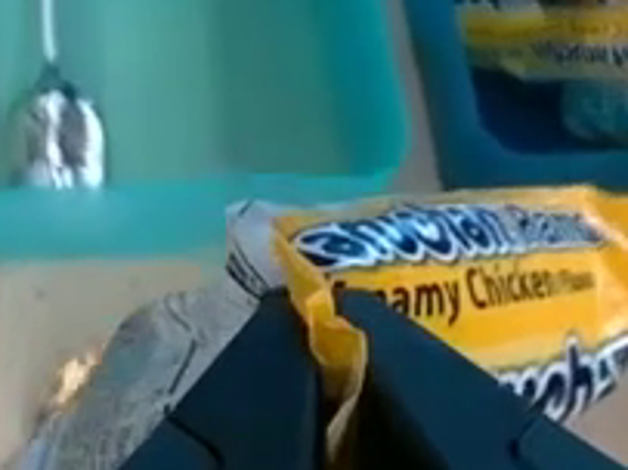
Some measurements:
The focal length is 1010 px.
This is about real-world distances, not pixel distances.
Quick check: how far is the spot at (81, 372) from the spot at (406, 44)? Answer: About 20.6 cm.
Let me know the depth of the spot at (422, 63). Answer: About 43.3 cm.
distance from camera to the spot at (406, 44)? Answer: About 45.6 cm.
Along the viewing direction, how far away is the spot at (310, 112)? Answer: About 43.2 cm.
